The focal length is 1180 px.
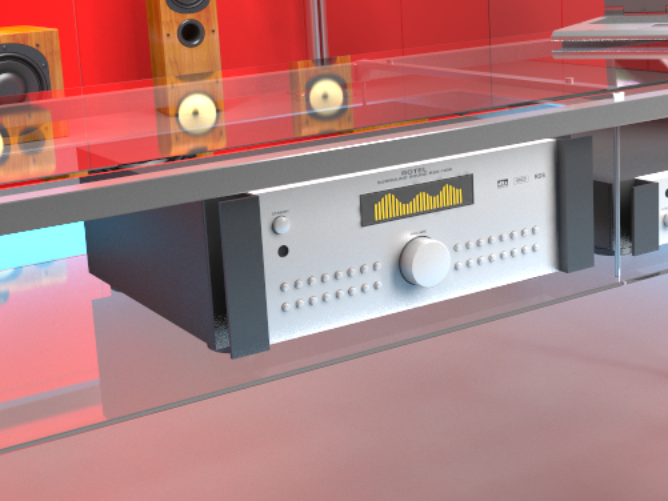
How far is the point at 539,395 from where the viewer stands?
2.22m

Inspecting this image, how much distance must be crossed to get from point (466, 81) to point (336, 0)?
12.6 ft

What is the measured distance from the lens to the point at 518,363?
2.38m

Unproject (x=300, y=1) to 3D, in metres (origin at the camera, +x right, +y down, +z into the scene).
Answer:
(-0.14, -1.05, 4.95)

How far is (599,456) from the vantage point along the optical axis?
6.41 feet

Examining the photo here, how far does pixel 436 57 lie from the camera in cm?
156

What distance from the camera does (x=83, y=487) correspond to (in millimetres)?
1958

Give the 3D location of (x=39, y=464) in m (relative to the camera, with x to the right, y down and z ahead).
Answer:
(-0.50, 0.36, 2.05)

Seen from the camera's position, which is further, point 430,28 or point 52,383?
point 430,28

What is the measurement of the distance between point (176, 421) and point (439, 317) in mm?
1117

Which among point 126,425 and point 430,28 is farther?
point 430,28

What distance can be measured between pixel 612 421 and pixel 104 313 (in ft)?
3.69

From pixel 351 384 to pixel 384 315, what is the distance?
1.19m

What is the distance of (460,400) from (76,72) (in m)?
2.76

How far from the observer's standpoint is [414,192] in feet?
3.72

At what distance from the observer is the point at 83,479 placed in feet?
6.52

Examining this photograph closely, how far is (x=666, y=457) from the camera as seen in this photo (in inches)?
76.2

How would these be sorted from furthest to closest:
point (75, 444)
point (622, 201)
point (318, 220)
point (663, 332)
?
point (663, 332)
point (75, 444)
point (622, 201)
point (318, 220)

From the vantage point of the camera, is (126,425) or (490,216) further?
(126,425)

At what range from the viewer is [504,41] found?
5.64 ft

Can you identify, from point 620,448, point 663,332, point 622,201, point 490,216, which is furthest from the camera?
point 663,332

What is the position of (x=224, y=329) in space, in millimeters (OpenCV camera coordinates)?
(-99, 71, 1078)

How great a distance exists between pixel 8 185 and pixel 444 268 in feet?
1.45
